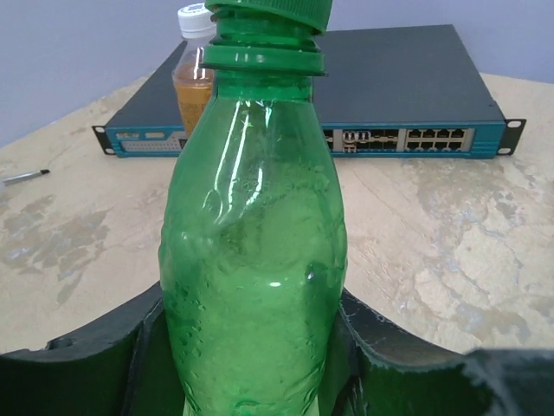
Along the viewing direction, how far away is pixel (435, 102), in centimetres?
40.9 centimetres

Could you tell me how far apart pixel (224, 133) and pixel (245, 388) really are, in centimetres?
6.3 centimetres

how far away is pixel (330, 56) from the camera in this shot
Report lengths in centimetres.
53.0 centimetres

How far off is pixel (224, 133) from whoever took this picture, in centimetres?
8.4 centimetres

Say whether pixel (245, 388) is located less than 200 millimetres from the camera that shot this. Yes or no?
yes

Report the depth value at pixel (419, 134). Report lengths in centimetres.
39.2 centimetres

